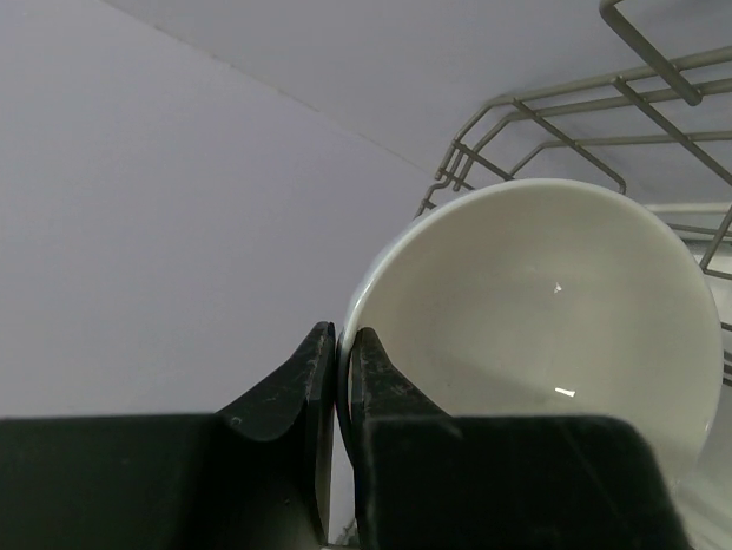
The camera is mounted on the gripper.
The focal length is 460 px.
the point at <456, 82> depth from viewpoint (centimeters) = 31.6
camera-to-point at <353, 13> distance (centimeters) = 29.4
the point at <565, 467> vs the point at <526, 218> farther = point at <526, 218>
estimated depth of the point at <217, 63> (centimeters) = 46.4
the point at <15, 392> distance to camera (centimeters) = 43.5
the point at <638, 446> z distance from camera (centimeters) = 3.3
